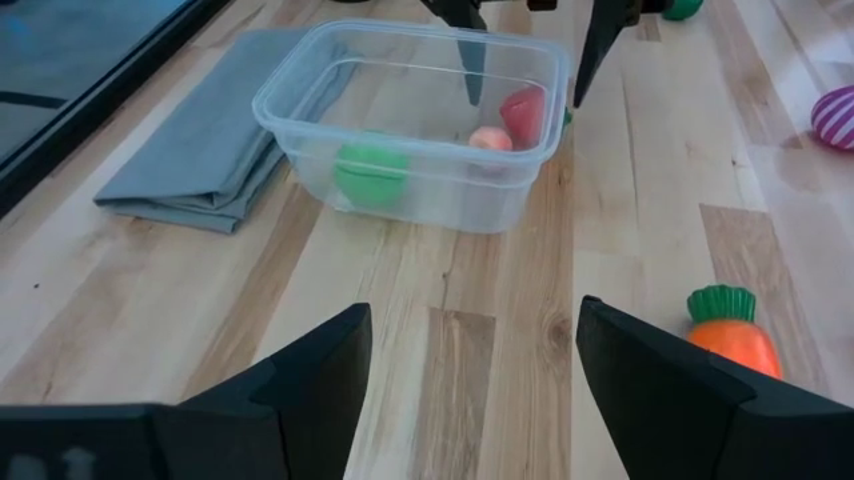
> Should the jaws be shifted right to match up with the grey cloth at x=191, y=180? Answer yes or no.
no
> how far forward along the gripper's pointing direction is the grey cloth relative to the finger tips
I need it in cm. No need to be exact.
20 cm
